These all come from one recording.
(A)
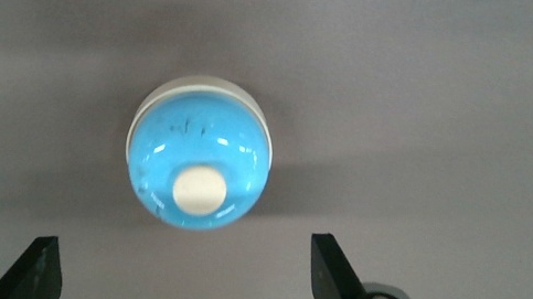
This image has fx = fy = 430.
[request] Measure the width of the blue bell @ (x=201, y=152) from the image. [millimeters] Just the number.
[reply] 59
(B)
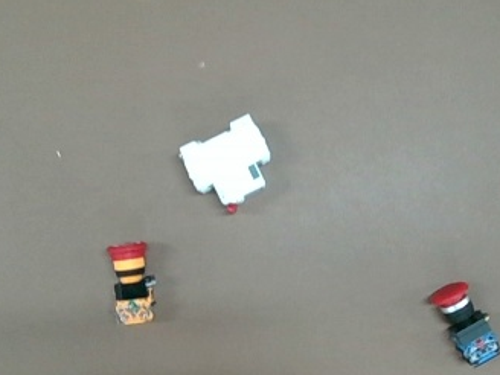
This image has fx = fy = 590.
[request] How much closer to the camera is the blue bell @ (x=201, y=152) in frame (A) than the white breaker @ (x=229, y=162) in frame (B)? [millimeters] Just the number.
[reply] 389
